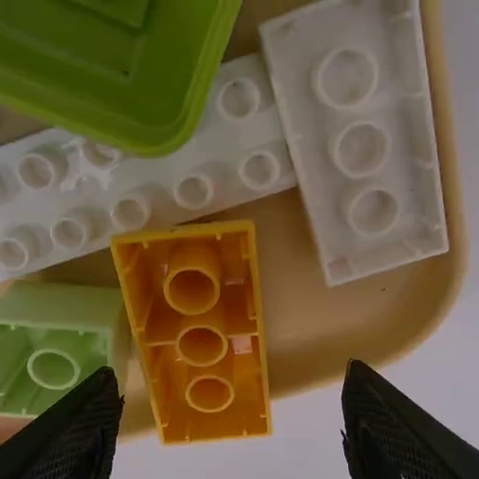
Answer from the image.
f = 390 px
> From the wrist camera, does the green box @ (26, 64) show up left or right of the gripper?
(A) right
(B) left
(B) left
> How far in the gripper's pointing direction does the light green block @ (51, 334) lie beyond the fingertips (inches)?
0.4 inches
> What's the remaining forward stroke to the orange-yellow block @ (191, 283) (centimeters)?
1.3 centimeters
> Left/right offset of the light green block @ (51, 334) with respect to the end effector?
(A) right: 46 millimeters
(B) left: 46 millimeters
(B) left: 46 millimeters
